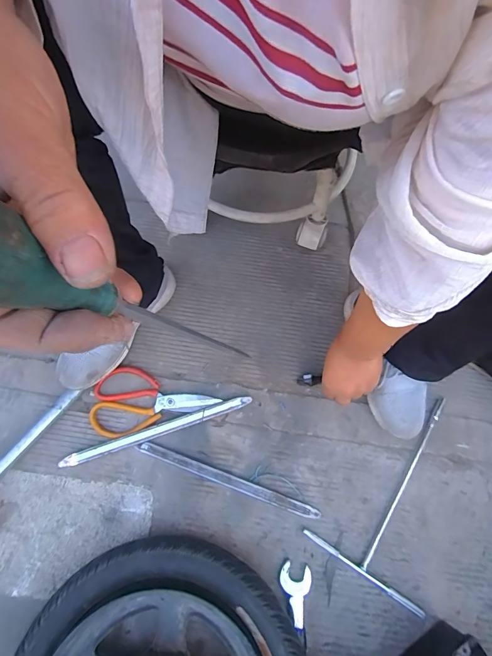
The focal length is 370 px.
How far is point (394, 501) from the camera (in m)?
0.538
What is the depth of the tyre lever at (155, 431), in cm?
55.8
